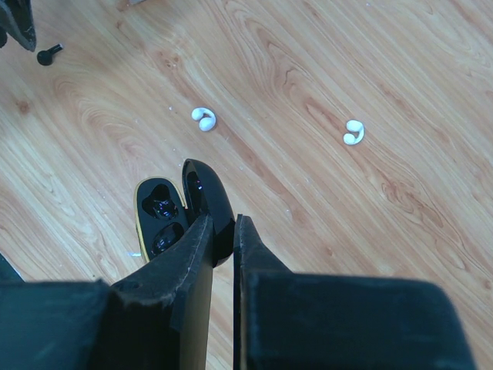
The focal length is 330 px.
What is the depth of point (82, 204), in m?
0.355
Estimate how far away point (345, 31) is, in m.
0.392
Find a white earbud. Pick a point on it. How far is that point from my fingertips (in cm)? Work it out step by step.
Where the fingertips would meet: at (219, 223), depth ~ 14.9 cm
White earbud: at (201, 112), depth ~ 36.6 cm
Ahead = object depth - fingertip depth = 36.6 - 14.9 = 21.7 cm
Right of the fingertips ~ -2.9 cm
Down from the fingertips ~ -9.6 cm
Distance = sqrt(ahead**2 + right**2 + down**2) = sqrt(21.7**2 + (-2.9)**2 + (-9.6)**2) = 23.9 cm
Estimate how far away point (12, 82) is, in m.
0.367
